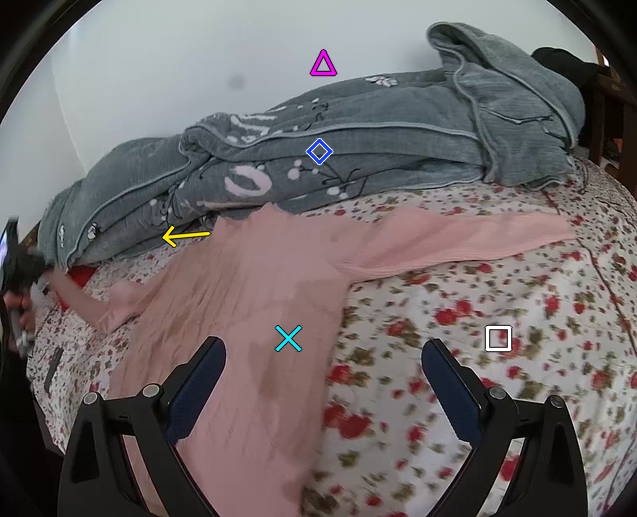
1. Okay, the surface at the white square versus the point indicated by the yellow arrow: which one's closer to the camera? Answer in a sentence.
Comparing how far the surface at the white square and the point indicated by the yellow arrow are from the camera, the nearer is the surface at the white square.
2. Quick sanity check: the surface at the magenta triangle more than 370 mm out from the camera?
yes
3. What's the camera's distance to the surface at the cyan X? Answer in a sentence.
The range from the camera to the surface at the cyan X is 245 mm.
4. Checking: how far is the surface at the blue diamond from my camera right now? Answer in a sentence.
The surface at the blue diamond appears at a camera distance of 396 mm.
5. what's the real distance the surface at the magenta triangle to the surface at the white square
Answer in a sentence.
The distance separating the surface at the magenta triangle and the surface at the white square is roughly 751 mm.
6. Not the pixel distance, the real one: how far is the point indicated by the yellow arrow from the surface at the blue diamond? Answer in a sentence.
The distance of the point indicated by the yellow arrow from the surface at the blue diamond is about 450 mm.
